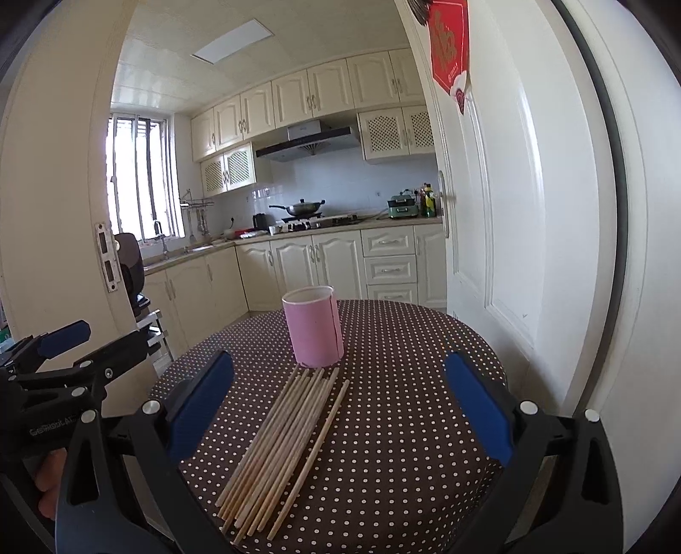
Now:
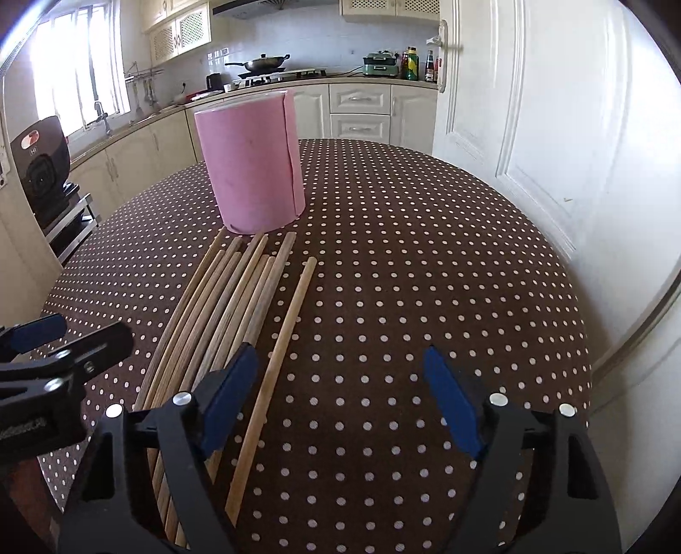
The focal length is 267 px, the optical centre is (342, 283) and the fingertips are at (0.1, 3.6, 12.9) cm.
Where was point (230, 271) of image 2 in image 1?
[303, 388]
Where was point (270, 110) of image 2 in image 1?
[325, 304]
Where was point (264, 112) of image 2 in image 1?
[322, 306]
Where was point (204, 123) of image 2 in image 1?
[290, 309]
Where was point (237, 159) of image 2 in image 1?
[307, 329]
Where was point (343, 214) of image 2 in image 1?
[367, 358]
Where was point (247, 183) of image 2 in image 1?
[312, 341]
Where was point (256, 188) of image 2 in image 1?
[317, 344]
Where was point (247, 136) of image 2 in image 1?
[314, 319]
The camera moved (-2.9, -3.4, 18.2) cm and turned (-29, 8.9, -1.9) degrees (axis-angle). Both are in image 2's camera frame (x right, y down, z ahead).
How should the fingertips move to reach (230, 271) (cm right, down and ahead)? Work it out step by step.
Same point in image 1: (303, 388)
Lens distortion: too large to triangulate
Depth by eye ≈ 19.8 cm
Right of the camera ≈ -8.8 cm
Down from the camera ≈ -1.0 cm
Offset = (right, down, depth) − fingertips = (-8.8, -1.0, 19.8) − (0.1, 3.6, 12.9) = (-8.9, -4.6, 6.9) cm
Between the fingers? no
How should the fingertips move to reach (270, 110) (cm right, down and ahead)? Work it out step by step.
Same point in image 1: (325, 304)
Lens distortion: too large to triangulate
Depth by eye ≈ 16.3 cm
Right of the camera ≈ -5.3 cm
Down from the camera ≈ -12.9 cm
Offset = (right, down, depth) − fingertips = (-5.3, -12.9, 16.3) − (0.1, 3.6, 12.9) = (-5.4, -16.5, 3.4) cm
Between the fingers? no
